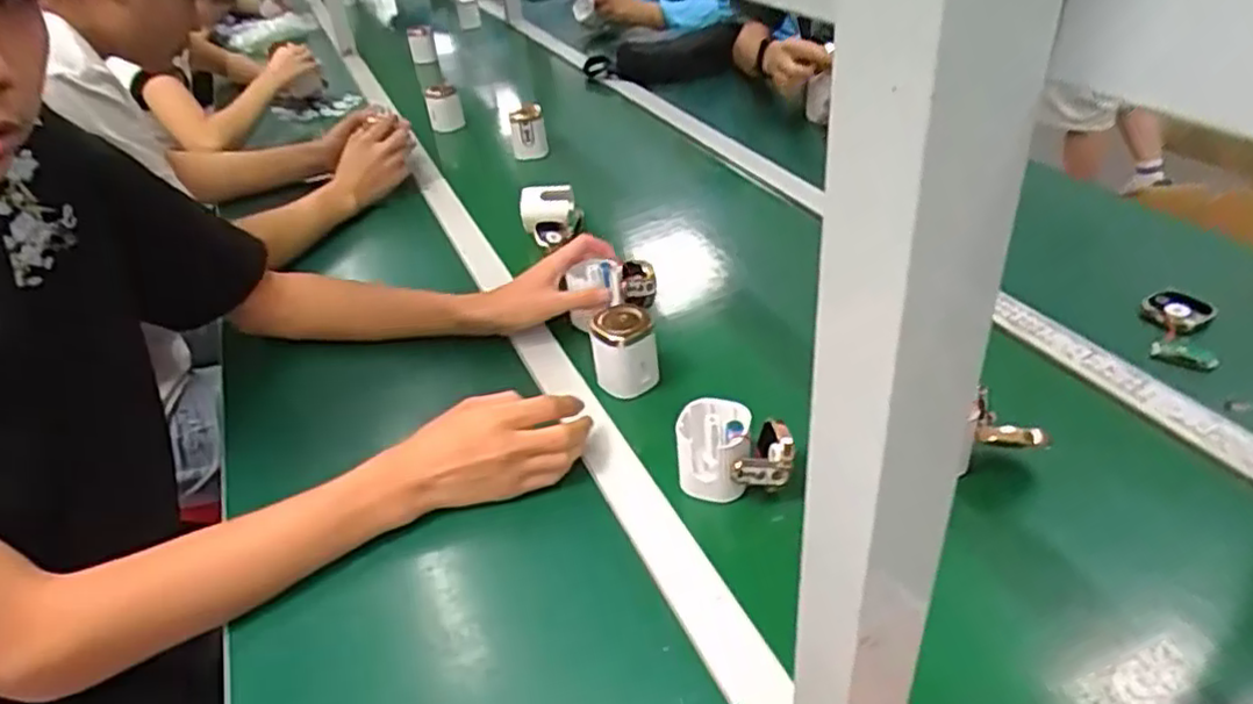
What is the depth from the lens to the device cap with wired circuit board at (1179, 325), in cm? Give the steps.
Edges: (1179, 291), (1180, 366)
Real span across the view ≈ 7.1 cm
Apparent span = √((1180 - 1179)² + (366 - 291)²) = 75 px
Focal length ≈ 770 px
Distance from the camera = focal length × real span / apparent span = 770 × 7.1 / 75 = 72.9 cm
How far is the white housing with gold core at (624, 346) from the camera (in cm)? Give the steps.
Edges: (624, 303), (624, 399)
Real span across the view ≈ 9.2 cm
Apparent span = 399 - 303 = 96 px
Distance from the camera = focal length × real span / apparent span = 770 × 9.2 / 96 = 73.8 cm
